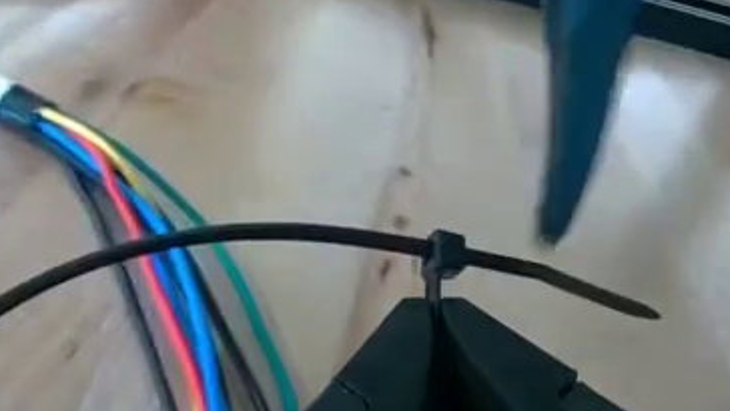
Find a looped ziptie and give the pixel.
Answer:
(171, 241)

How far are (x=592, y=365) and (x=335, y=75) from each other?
15.2cm

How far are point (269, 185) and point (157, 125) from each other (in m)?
0.042

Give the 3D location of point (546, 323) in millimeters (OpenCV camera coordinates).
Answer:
(44, 29, 157)

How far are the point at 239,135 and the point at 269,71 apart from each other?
53 millimetres

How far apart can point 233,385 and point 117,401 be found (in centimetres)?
2.1

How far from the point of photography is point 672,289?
0.598 ft

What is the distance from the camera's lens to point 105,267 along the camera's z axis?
0.459 feet

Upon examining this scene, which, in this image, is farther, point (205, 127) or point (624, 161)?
point (624, 161)

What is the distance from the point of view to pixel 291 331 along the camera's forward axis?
13.7 centimetres

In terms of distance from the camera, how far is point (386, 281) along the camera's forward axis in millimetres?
158

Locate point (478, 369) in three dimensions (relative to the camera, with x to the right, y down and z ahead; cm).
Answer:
(1.4, 2.0, 7.8)

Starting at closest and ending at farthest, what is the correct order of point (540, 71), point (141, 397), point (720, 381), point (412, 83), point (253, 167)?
point (141, 397) < point (720, 381) < point (253, 167) < point (412, 83) < point (540, 71)

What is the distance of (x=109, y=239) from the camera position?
0.149 m

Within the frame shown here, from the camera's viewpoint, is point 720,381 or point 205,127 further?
point 205,127

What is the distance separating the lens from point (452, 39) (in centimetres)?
32.4

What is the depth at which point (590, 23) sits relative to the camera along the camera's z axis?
111mm

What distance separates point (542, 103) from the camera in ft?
0.919
